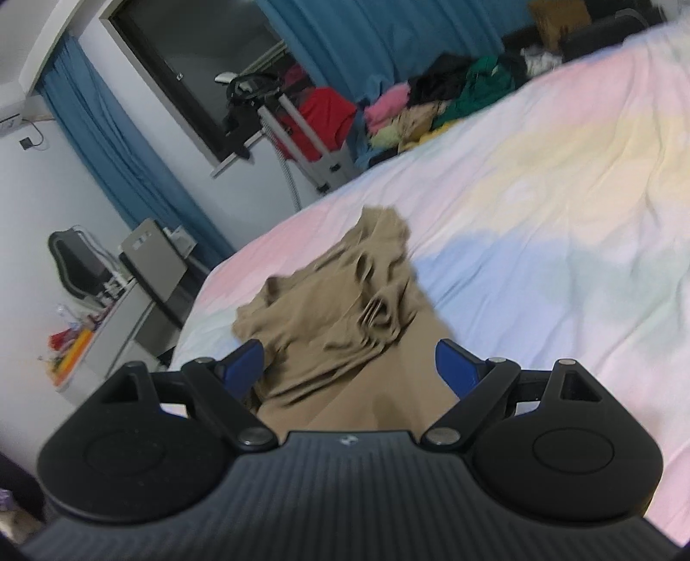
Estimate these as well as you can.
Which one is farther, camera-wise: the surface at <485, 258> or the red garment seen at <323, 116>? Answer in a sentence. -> The red garment seen at <323, 116> is further.
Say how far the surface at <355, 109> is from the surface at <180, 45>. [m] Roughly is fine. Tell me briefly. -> Looks like 1.3 m.
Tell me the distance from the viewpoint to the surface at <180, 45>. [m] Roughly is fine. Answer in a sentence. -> That's 1.4 m.
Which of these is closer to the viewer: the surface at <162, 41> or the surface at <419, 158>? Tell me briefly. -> the surface at <419, 158>
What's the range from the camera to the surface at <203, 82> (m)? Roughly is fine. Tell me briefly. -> Close to 1.5 m.
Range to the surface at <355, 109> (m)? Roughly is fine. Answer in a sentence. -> I'd estimate 1.2 m.
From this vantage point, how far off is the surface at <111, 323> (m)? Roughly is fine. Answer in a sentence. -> Its depth is about 1.1 m.
